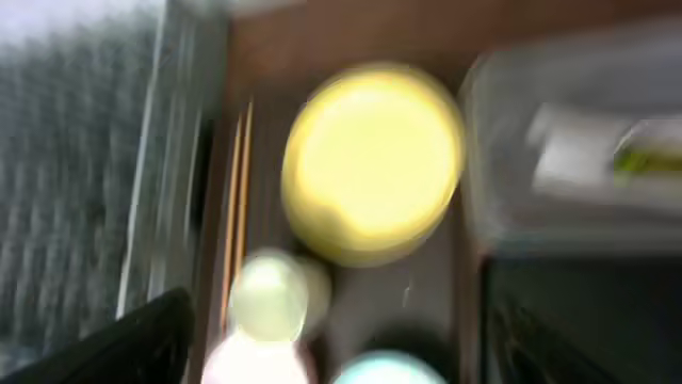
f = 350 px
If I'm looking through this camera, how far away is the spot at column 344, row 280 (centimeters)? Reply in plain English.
The spot at column 344, row 280 has a depth from the camera of 35.9 centimetres.
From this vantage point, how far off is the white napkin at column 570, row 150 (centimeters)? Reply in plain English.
Along the camera's viewing axis, the white napkin at column 570, row 150 is 29.0 centimetres out.
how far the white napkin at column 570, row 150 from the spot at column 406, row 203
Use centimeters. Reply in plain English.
A string stretched from the white napkin at column 570, row 150 to the spot at column 406, row 203 would measure 14.8 centimetres.
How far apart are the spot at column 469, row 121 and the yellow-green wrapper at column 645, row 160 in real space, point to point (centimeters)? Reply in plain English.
The direct distance between the spot at column 469, row 121 and the yellow-green wrapper at column 645, row 160 works out to 14.1 centimetres.
